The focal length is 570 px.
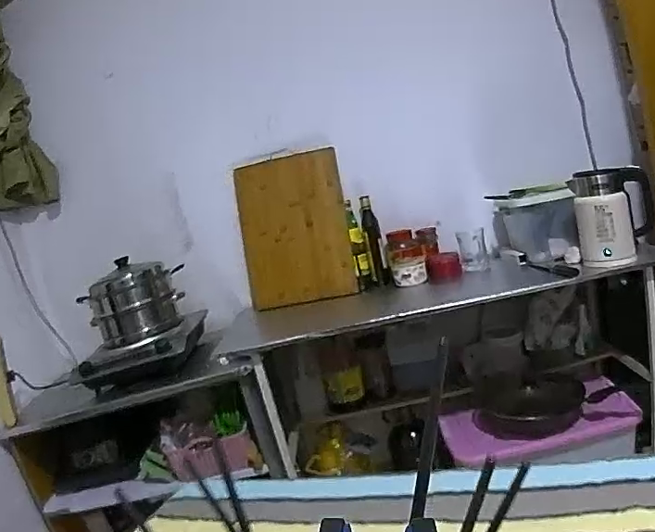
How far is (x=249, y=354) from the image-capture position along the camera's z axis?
130.3cm

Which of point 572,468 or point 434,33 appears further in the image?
point 434,33

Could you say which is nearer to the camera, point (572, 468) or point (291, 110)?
point (572, 468)

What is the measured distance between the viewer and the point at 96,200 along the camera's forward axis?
5.635 ft

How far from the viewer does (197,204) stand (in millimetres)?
1724

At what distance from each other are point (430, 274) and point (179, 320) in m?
0.704

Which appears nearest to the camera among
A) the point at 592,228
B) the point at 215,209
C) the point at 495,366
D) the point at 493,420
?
the point at 592,228

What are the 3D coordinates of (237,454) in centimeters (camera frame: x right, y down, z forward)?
(-22.4, 45.0, 132.3)

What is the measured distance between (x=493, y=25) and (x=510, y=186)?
52.5 cm

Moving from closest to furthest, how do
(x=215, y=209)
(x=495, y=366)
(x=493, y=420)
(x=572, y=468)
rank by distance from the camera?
(x=572, y=468)
(x=493, y=420)
(x=495, y=366)
(x=215, y=209)

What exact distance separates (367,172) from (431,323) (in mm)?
489

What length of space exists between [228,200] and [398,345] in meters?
0.671

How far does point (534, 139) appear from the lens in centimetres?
167.5

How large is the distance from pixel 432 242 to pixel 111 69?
1152mm

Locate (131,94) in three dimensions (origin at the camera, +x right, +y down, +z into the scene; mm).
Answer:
(-615, -564, 1682)

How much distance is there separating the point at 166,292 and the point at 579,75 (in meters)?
1.407

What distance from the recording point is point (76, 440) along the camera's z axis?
1.470 meters

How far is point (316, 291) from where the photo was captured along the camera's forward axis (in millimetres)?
1665

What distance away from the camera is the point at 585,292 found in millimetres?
1612

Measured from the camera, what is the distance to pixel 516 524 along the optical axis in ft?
1.526

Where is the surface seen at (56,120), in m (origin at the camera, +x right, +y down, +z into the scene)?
(-0.874, -0.511, 1.685)

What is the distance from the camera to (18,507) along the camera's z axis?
50.53 inches

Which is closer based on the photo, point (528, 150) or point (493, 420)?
point (493, 420)
